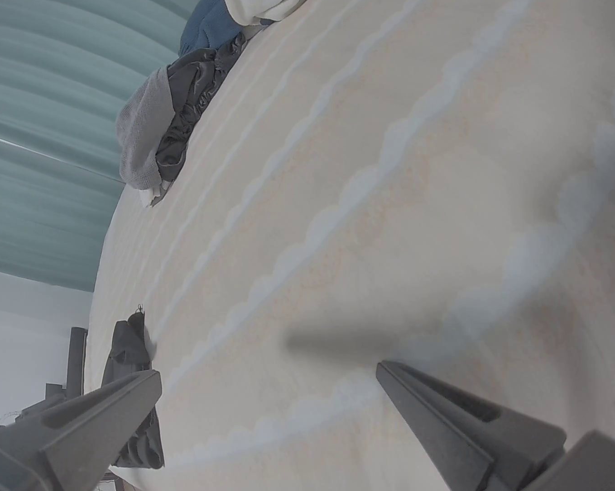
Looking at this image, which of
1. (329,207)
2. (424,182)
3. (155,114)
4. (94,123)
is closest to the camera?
(424,182)

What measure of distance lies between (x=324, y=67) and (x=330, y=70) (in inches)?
0.42

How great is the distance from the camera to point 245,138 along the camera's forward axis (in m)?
0.216

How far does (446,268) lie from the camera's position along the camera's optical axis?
8.5 centimetres

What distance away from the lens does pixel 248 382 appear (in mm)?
129

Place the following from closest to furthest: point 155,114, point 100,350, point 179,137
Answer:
point 155,114, point 179,137, point 100,350

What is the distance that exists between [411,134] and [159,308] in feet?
1.005

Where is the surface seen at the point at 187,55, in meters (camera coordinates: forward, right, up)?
(0.305, -0.190, 0.334)

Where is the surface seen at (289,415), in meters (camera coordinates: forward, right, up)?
(0.105, -0.006, -0.088)

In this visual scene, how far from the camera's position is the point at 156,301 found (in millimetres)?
263

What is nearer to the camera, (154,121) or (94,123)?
(154,121)

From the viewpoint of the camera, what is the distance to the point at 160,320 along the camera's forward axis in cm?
23.9

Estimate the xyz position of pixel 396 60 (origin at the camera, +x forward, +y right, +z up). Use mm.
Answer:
(123, 59, 114)

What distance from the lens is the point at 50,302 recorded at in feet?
4.909

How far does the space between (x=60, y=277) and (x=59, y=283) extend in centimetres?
11.4

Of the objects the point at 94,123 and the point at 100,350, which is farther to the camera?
the point at 94,123

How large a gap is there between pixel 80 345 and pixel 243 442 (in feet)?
9.248

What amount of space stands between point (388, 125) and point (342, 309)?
9.7cm

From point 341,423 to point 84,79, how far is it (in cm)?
180.4

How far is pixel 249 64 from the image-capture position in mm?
280

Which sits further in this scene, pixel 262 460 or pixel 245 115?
pixel 245 115

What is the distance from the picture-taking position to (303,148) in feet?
0.509

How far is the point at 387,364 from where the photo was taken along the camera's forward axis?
0.086 metres
